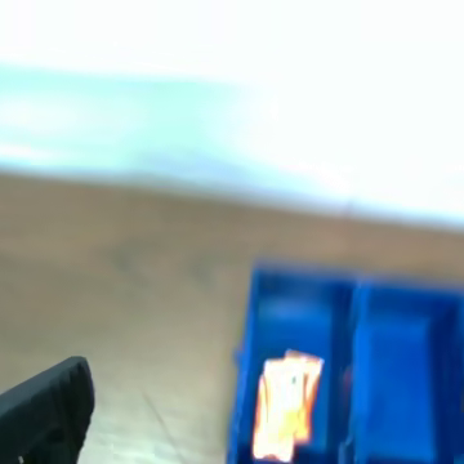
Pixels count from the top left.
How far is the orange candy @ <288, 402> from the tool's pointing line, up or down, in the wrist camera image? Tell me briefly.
It's 0.207 meters down.
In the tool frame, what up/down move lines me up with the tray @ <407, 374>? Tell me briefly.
It's 0.235 meters down in the gripper's frame.
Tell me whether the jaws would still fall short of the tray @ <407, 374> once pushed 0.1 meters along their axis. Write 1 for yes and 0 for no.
1
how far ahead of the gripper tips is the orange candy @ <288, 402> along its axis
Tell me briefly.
About 0.177 meters, forward only.
